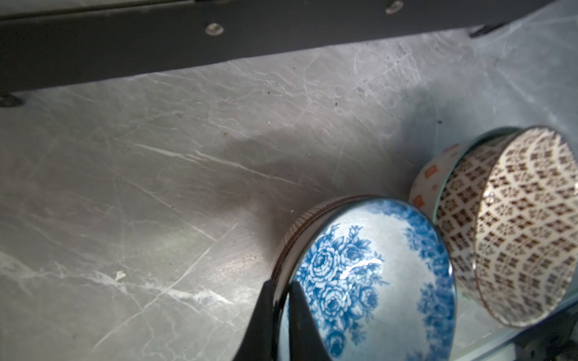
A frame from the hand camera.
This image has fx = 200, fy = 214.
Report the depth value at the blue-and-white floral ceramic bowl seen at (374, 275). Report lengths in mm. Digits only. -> 149
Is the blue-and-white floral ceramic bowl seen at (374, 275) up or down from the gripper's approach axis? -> down
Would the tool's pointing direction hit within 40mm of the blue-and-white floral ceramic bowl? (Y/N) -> N
